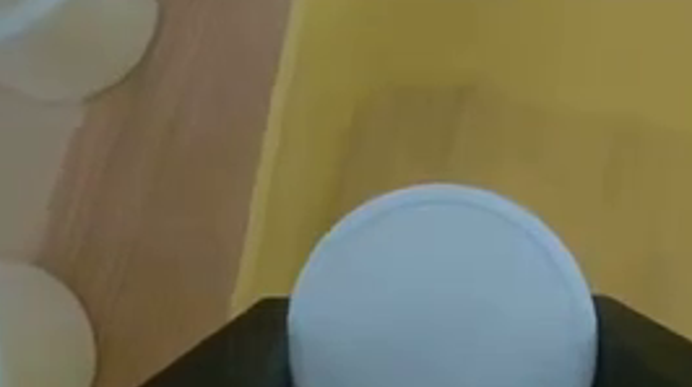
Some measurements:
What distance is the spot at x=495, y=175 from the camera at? About 17.7 cm.
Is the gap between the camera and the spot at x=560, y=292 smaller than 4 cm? No.
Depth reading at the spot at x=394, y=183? About 17.7 cm.
